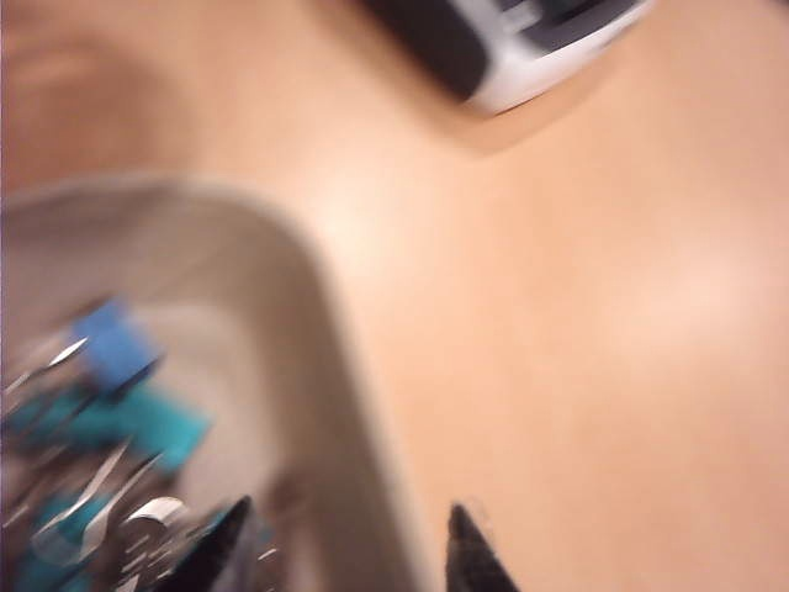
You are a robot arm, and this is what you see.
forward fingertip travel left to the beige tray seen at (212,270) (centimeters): 10.1
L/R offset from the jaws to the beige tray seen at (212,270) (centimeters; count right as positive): -5.6
